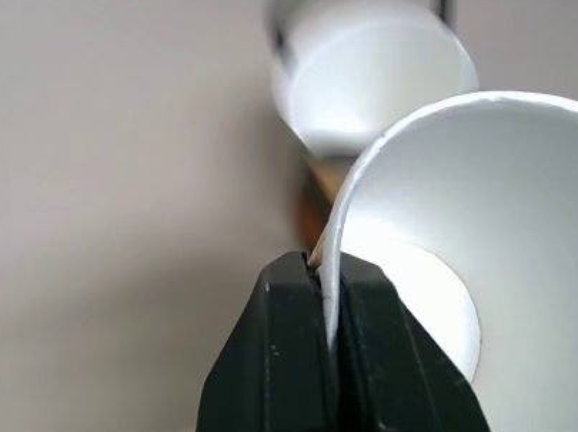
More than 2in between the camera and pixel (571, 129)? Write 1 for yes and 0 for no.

1

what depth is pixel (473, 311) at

5.7in

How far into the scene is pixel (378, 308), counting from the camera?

2.8in

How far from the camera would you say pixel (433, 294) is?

5.6in

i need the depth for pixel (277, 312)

2.7in

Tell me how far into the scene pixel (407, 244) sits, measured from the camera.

5.6in

